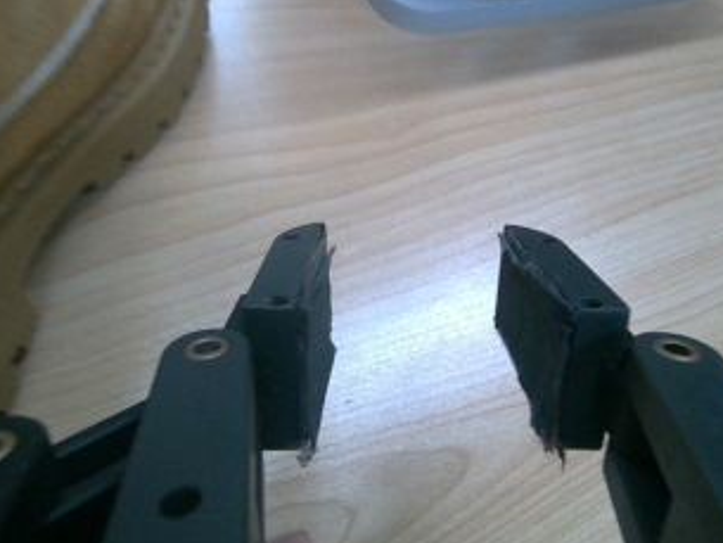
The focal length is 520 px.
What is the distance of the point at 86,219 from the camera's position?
17.0 cm

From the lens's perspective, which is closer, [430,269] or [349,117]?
[430,269]

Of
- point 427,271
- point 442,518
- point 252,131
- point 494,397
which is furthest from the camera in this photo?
point 252,131

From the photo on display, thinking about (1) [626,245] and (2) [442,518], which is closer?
(2) [442,518]

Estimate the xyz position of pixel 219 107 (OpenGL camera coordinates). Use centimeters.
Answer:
(-5.6, 6.5, -20.5)

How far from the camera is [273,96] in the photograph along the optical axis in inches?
8.42

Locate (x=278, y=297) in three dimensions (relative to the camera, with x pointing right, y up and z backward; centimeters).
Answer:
(-1.3, -0.4, -8.3)

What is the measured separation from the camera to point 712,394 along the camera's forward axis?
63 millimetres

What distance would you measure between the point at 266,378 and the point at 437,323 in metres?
0.096

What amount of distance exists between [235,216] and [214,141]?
36 millimetres

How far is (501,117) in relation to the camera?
0.231 meters

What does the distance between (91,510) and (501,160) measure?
0.194 metres

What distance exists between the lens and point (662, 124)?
0.249m

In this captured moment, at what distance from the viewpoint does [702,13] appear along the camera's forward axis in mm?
318

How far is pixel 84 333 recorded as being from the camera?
5.92 inches

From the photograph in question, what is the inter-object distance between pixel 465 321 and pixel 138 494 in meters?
0.133

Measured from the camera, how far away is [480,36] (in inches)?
10.28

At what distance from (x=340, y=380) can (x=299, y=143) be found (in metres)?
0.097

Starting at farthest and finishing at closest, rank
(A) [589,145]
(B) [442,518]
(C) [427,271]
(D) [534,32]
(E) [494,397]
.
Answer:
(D) [534,32] → (A) [589,145] → (C) [427,271] → (E) [494,397] → (B) [442,518]

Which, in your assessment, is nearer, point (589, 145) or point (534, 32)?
point (589, 145)

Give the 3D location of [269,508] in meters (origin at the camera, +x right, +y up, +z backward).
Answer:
(-0.024, -0.062, -0.134)

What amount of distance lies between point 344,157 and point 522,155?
0.078 m

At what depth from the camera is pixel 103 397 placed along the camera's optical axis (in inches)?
5.59
